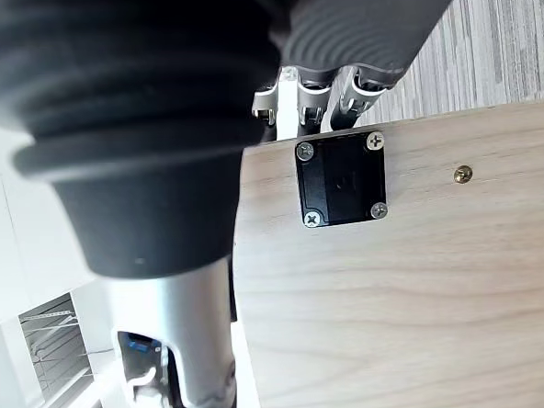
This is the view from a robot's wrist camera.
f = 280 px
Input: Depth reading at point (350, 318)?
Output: 7.1 in
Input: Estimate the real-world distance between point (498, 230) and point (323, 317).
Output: 4.8 in
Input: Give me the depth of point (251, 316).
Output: 6.8 in
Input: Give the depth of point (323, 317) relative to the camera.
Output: 7.1 in
